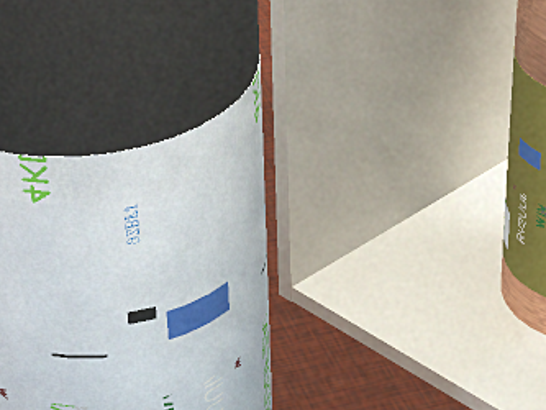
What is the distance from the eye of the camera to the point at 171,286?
44.3cm

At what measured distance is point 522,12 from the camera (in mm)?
554

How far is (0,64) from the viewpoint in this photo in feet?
1.326

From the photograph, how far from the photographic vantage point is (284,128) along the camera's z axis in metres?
0.586

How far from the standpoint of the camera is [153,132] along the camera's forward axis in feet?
1.369
